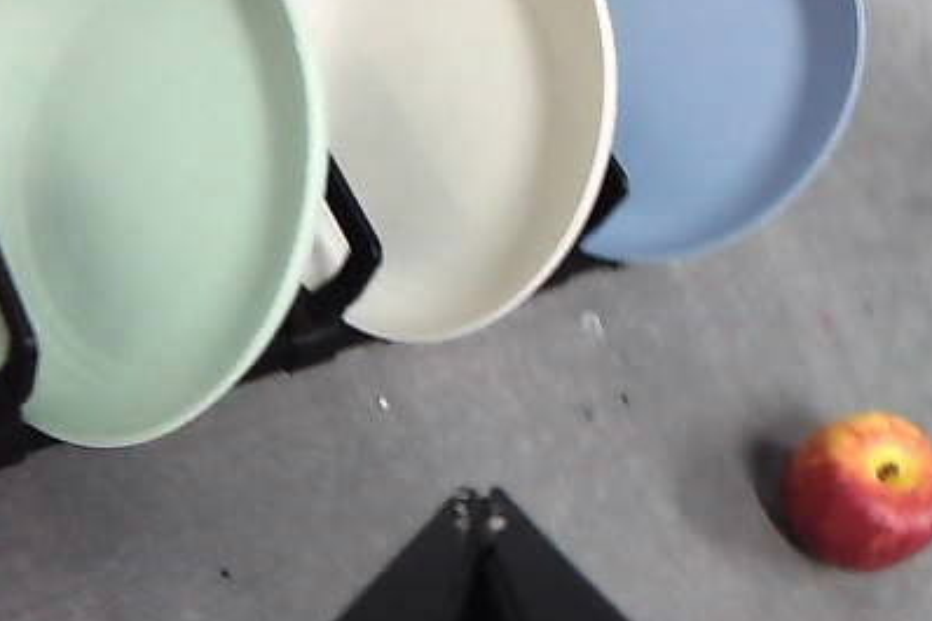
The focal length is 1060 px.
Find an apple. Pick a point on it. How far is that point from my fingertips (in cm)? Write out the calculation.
Where the fingertips would meet: at (477, 525), depth ~ 13.3 cm
Apple: at (869, 497), depth ~ 48.5 cm
Ahead = object depth - fingertip depth = 48.5 - 13.3 = 35.2 cm
Right of the fingertips ~ 17.8 cm
Down from the fingertips ~ 5.8 cm
Total distance = sqrt(ahead**2 + right**2 + down**2) = sqrt(35.2**2 + 17.8**2 + 5.8**2) = 39.9 cm
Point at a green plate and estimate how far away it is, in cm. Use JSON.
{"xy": [125, 97], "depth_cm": 40.8}
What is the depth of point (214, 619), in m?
0.409
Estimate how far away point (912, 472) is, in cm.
49.1
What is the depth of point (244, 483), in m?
0.441
